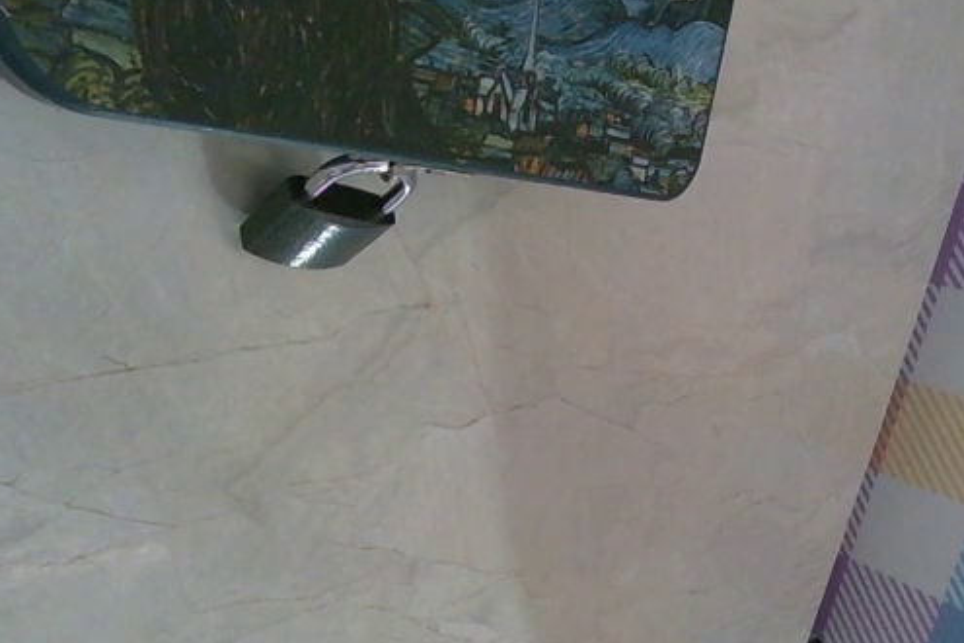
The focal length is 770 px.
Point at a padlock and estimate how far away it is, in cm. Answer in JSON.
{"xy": [320, 226], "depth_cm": 20.0}
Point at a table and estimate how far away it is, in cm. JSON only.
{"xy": [441, 470], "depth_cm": 29.5}
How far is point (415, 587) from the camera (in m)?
0.31
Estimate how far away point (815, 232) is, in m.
0.45
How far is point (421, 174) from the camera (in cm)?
24.7
